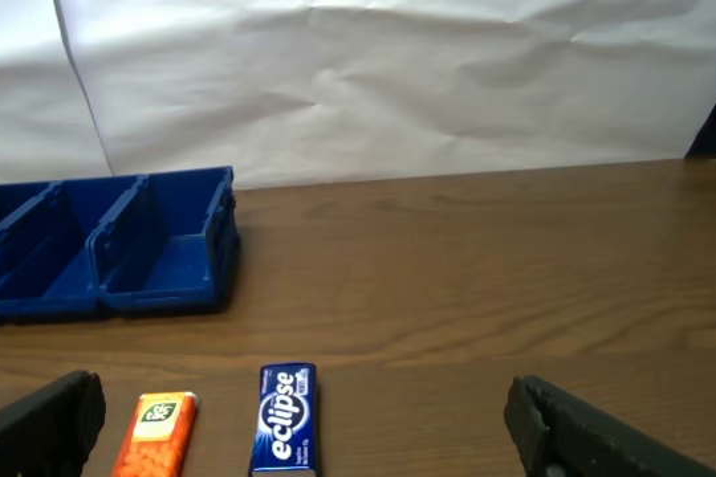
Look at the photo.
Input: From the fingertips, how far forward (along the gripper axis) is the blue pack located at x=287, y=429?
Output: In the gripper's forward direction, the gap from the tips to the blue pack located at x=287, y=429 measures 10.1 cm.
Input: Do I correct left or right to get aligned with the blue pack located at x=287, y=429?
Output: With the gripper as reference, the blue pack located at x=287, y=429 sits to the left.
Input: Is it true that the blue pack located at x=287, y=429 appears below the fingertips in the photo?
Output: Yes.
